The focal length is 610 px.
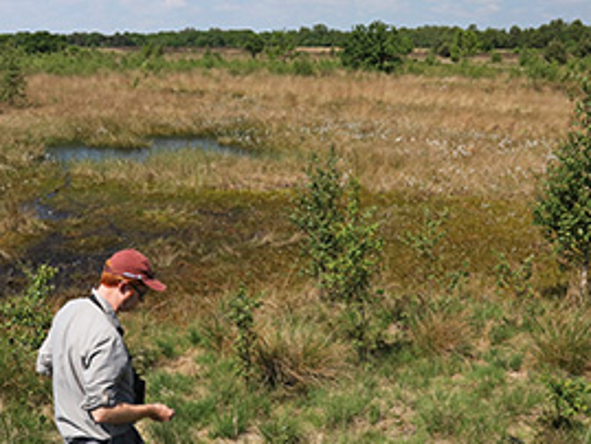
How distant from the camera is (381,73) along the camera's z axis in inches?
1696

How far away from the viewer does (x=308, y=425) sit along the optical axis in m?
5.88

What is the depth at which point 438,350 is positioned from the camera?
7.29 meters

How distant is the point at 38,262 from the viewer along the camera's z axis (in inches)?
452

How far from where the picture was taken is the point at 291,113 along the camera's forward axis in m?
30.3

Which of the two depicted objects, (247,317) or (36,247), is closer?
(247,317)

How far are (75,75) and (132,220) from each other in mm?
35412

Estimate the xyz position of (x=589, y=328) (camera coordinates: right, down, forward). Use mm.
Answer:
(3409, 1240, 7224)

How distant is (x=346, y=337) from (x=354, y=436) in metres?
2.10

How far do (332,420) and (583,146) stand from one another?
5307 mm

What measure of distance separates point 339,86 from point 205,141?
13.8 metres

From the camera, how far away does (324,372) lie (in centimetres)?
677

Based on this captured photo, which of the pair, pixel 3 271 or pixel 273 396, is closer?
pixel 273 396

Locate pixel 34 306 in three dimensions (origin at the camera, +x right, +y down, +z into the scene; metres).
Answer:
(-2.65, 0.86, 6.07)

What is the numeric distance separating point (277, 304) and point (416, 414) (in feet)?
9.41

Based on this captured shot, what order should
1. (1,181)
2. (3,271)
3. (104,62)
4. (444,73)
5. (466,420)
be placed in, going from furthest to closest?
1. (104,62)
2. (444,73)
3. (1,181)
4. (3,271)
5. (466,420)

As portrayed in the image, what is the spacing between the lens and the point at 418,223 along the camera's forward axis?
1359 centimetres

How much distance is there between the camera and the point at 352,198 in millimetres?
8102

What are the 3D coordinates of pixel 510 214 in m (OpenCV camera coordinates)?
(4.84, -0.17, 14.01)

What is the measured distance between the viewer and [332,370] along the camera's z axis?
6.81 meters

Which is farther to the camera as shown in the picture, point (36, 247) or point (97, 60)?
point (97, 60)

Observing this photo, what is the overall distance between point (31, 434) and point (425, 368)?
4.12m

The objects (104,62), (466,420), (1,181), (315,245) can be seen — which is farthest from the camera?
(104,62)
